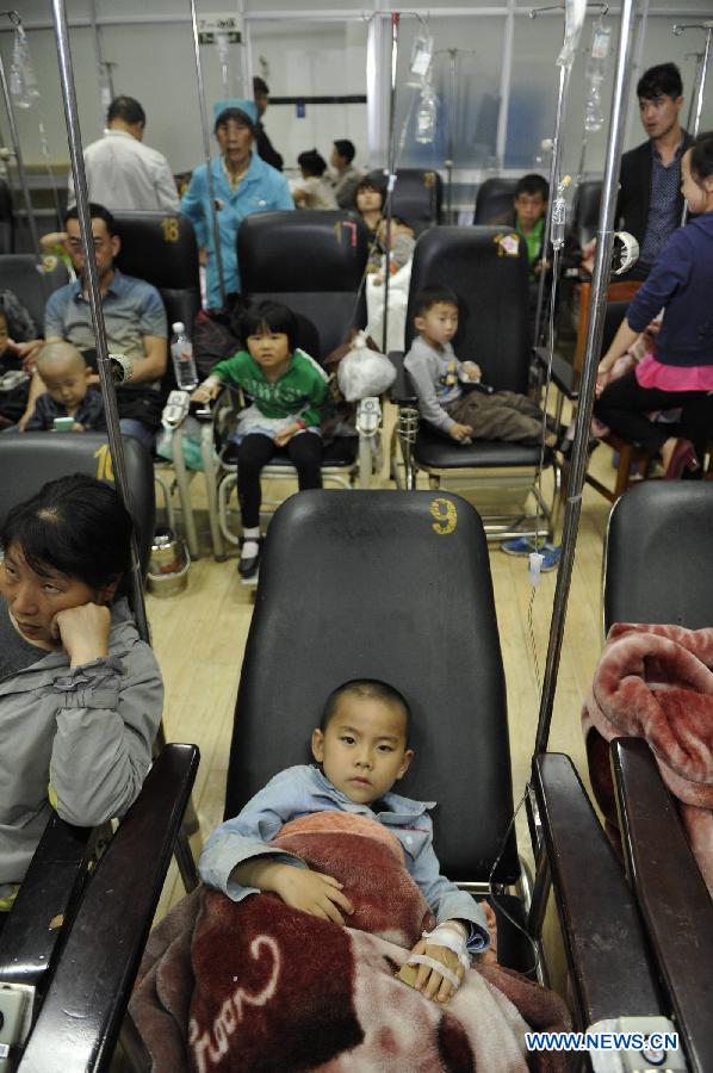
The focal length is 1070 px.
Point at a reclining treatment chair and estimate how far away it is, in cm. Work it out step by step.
Position in the image: (444, 699)
Opposite edges: (283, 506), (633, 1010)
Apparent size = √((633 − 283)² + (1010 − 506)²) = 614 px
True size ≈ 97.6 cm
Distance from the camera = focal length × true size ÷ apparent size = 1070 × 97.6 ÷ 614 = 170.1 cm
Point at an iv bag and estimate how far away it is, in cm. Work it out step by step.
Position in the image: (22, 72)
Opposite edges: (18, 26), (25, 107)
Apparent size = √((25 − 18)² + (107 − 26)²) = 81 px
True size ≈ 23.7 cm
Distance from the camera = focal length × true size ÷ apparent size = 1070 × 23.7 ÷ 81 = 313.1 cm
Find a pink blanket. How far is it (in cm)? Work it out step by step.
Position in the image: (328, 980)
Opposite edges: (146, 962), (560, 1002)
Apparent size = √((560 − 146)² + (1002 − 962)²) = 416 px
True size ≈ 53.9 cm
Distance from the camera = focal length × true size ÷ apparent size = 1070 × 53.9 ÷ 416 = 138.6 cm
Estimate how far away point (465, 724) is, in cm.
166.3
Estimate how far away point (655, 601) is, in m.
1.702
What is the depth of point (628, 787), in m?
1.455
